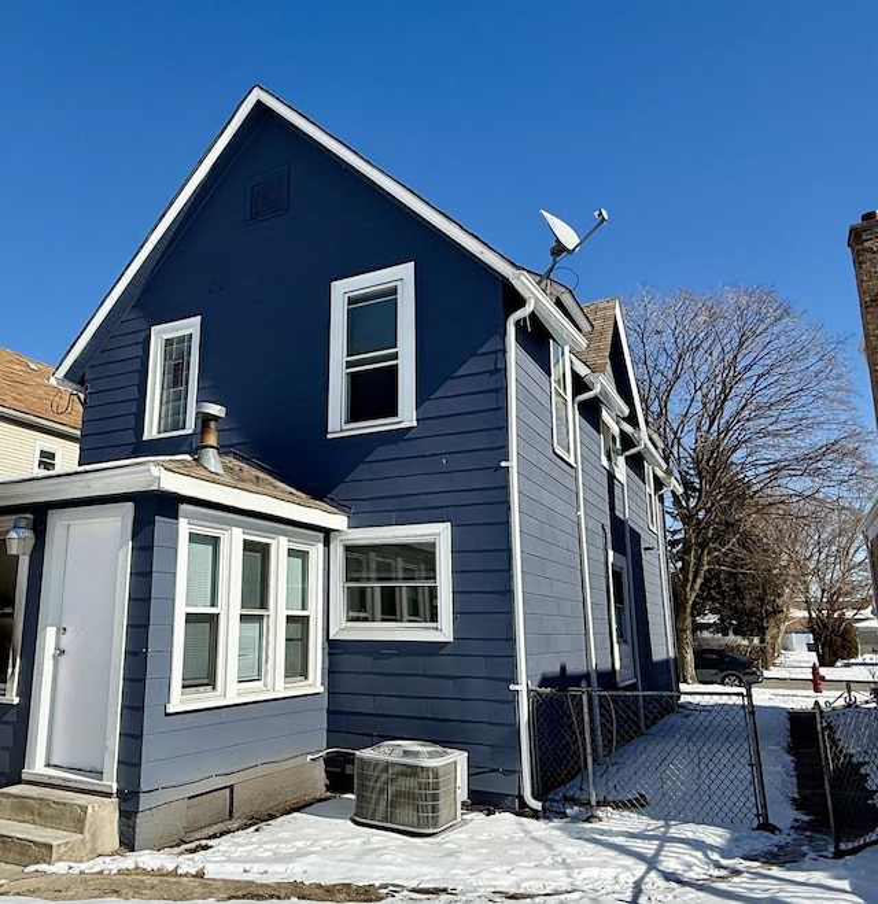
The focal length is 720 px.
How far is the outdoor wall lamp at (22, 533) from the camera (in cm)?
666.8
